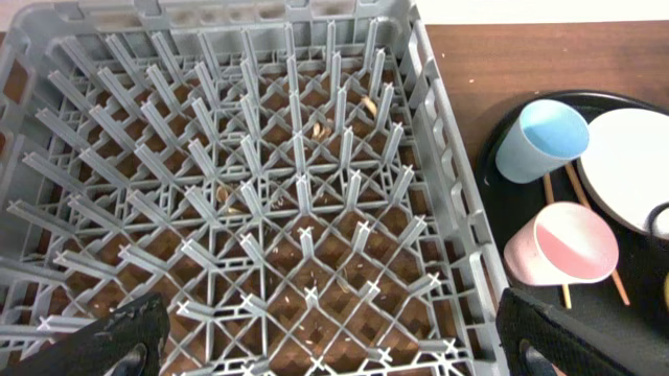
How far back from the lens is the pale plate near (632, 166)?
A) 27.6 centimeters
B) 44.1 centimeters
-> B
Depth to point (218, 262), please.
A) 36.6 centimeters
B) 74.4 centimeters
C) 308.1 centimeters
D) 151.4 centimeters
-> A
which one closer to camera, point (162, 21) or point (603, 239)?
A) point (603, 239)
B) point (162, 21)
-> A
Compute the depth of point (117, 338) in camera coordinates.
A) 7.5 centimeters
B) 16.2 centimeters
-> A
